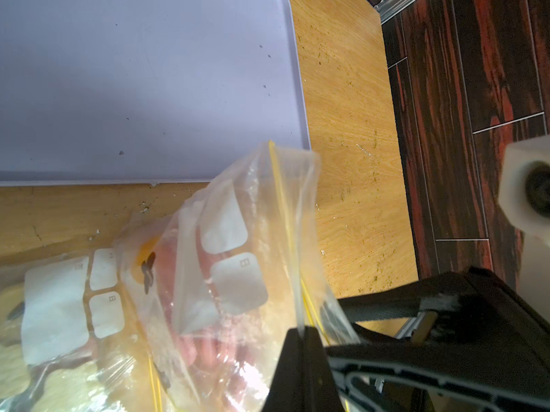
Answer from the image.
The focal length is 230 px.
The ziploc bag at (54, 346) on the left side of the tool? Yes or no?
Yes

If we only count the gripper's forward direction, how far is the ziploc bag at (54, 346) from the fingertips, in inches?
Around 1.0 in

